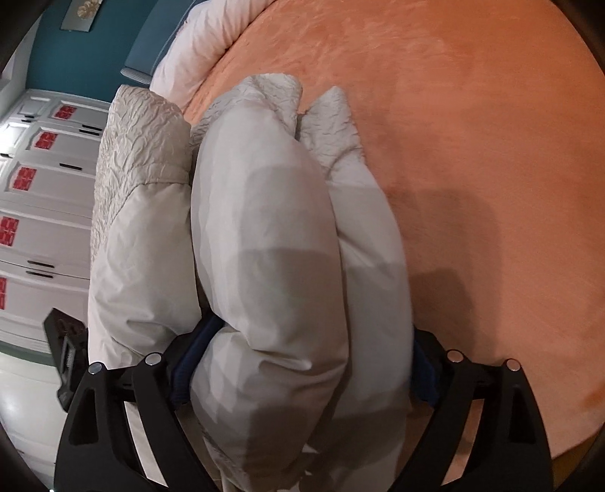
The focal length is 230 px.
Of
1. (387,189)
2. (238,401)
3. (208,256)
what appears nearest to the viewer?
(238,401)

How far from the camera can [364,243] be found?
0.258ft

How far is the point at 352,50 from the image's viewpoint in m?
0.155

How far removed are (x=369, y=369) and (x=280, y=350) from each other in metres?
0.036

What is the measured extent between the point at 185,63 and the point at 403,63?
90.9 centimetres

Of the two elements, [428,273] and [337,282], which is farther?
[428,273]

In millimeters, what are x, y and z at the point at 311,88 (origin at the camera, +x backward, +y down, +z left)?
(-187, -151, -9)

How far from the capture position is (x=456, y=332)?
8.3 cm

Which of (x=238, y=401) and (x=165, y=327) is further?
(x=165, y=327)

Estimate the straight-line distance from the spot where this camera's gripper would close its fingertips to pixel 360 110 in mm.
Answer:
138

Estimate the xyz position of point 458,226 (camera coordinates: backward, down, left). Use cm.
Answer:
(-9.0, -0.9, -7.2)

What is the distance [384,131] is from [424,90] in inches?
1.61

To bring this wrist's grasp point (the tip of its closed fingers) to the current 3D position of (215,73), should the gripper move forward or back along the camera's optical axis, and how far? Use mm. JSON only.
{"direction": "forward", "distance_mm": 458}

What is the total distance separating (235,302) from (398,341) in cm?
5.7

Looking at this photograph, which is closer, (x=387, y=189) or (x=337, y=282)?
(x=337, y=282)

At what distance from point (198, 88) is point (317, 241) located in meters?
1.038

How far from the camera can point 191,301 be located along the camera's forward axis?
86mm

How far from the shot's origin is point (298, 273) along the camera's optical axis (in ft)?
0.205

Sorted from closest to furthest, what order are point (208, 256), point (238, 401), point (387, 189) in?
point (238, 401) → point (208, 256) → point (387, 189)

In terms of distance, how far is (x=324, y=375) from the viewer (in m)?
0.063

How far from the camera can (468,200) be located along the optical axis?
87mm

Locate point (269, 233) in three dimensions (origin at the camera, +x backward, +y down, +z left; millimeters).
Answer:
(-63, -3, 9)

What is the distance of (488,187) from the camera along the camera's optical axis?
0.263 ft

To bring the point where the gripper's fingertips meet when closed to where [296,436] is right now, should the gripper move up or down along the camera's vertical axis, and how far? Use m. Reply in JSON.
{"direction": "down", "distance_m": 0.025}

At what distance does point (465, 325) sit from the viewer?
81 mm

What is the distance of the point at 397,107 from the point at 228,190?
121 millimetres

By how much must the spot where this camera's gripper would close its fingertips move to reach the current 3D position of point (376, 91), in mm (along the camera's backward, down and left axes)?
(-4, -146, -52)
